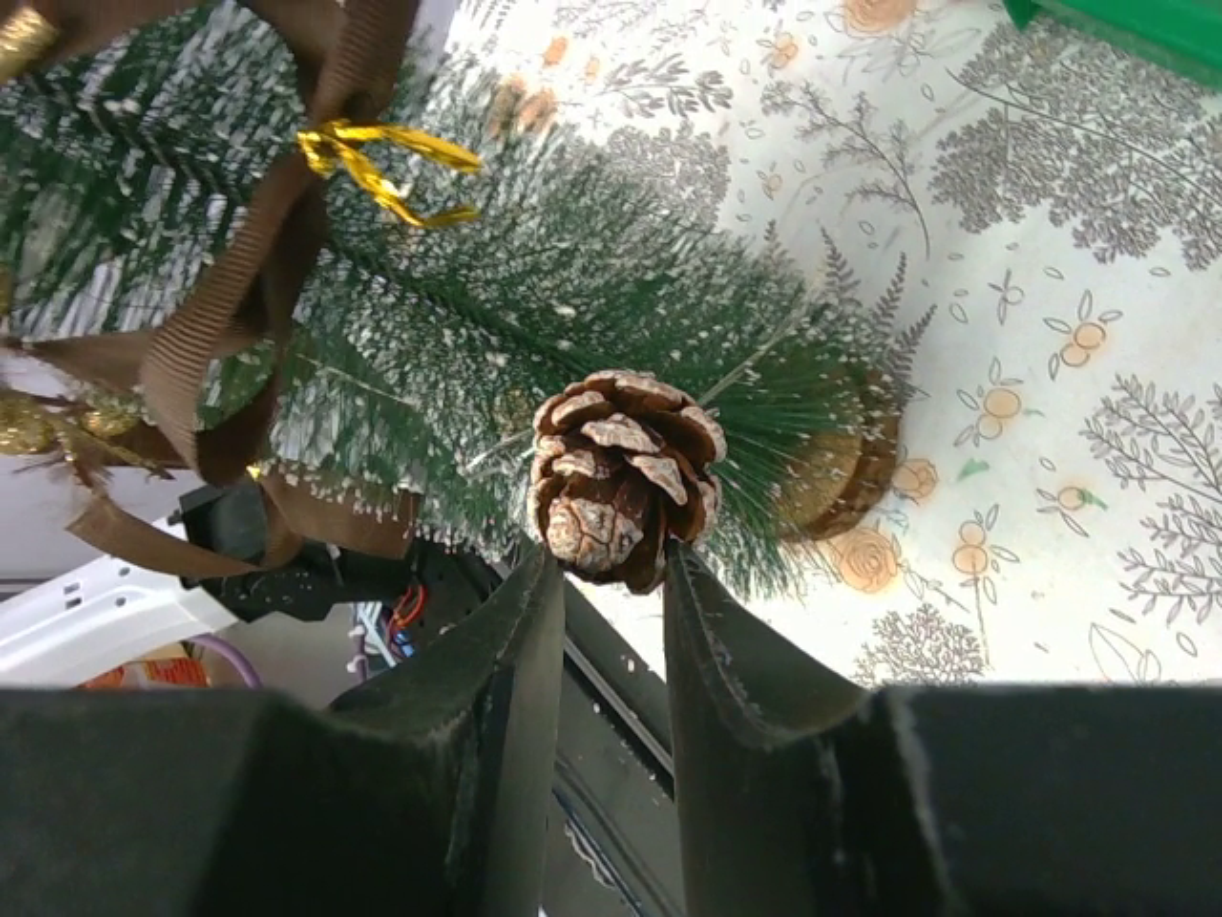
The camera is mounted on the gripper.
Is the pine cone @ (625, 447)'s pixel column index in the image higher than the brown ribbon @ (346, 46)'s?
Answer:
yes
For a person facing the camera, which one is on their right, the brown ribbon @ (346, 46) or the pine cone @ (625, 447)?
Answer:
the brown ribbon
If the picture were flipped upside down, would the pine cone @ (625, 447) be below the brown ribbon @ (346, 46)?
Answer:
no
